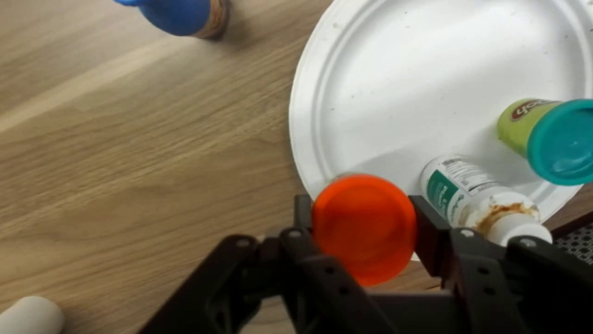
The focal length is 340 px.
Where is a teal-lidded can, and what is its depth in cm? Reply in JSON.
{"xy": [562, 139], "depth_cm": 19.8}
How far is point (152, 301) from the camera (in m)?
0.304
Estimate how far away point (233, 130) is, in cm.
25.1
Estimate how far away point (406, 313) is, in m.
0.088
